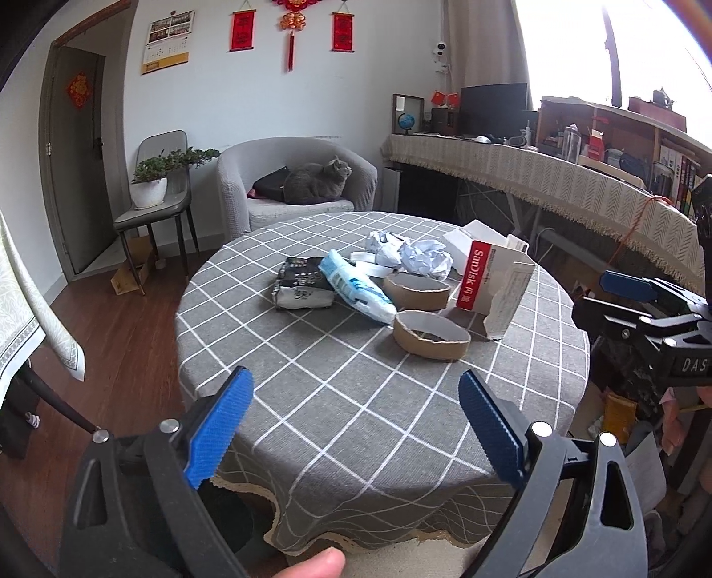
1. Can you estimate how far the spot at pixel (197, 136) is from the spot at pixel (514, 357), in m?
About 1.781 m
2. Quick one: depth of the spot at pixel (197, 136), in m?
About 1.229 m
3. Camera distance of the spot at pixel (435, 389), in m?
About 0.176 m
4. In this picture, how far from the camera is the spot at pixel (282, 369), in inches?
About 7.4 in
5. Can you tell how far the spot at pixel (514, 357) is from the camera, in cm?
About 20.0 cm
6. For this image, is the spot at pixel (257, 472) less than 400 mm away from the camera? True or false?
True
